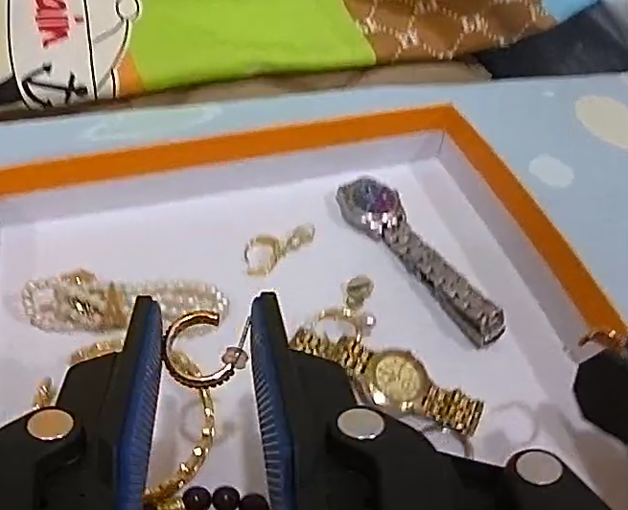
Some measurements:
more distant: the point at (621, 488) or the point at (106, 482) - The point at (621, 488).
the point at (621, 488) to the point at (422, 32) dist - 0.314 m.
distance from the point at (203, 262) to the point at (158, 481) - 0.089 m.
the point at (422, 32) depth estimate - 0.381 m.
the point at (611, 5) camera distance - 0.366 m.
front-most of the point at (435, 141), the point at (158, 481) - The point at (158, 481).
